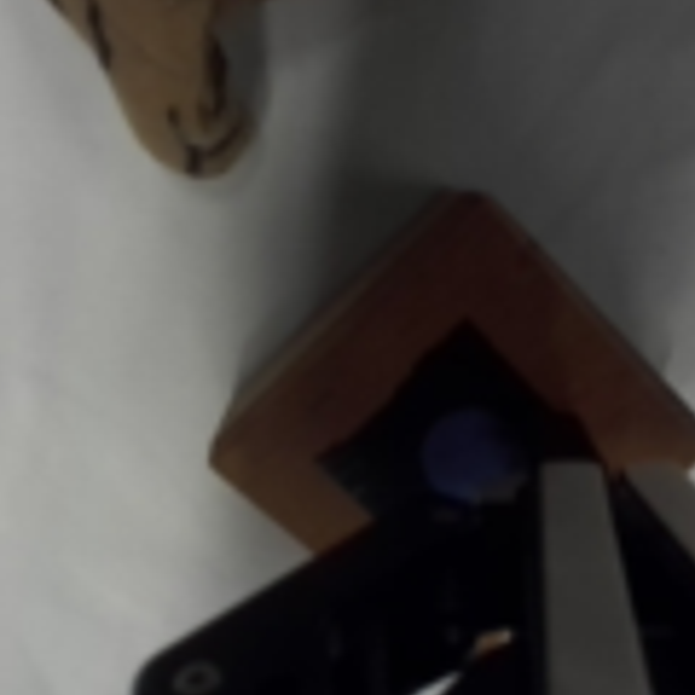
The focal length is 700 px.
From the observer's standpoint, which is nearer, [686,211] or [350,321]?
[350,321]

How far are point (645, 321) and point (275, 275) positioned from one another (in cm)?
10.7

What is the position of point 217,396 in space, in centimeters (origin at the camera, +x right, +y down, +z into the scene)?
(-3.6, 1.4, 20.2)

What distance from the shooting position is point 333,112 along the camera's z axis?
0.18 meters

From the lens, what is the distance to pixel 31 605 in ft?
0.71

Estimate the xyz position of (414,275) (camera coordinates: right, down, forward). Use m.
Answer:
(0.015, -0.016, 0.154)

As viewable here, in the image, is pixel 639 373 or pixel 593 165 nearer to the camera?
pixel 639 373

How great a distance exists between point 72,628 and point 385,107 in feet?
0.58

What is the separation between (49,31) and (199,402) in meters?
0.10

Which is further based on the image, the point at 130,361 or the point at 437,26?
the point at 130,361

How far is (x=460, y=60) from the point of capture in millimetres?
181

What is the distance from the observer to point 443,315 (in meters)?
0.16

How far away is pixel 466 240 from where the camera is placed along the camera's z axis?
15.2 centimetres

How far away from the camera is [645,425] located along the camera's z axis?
0.16 m

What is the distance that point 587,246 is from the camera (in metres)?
0.19

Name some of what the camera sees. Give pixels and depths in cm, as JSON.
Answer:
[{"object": "block", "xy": [414, 321], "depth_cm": 15.6}]

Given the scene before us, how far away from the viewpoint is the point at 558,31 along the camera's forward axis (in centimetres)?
17.9

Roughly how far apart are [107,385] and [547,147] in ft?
0.45
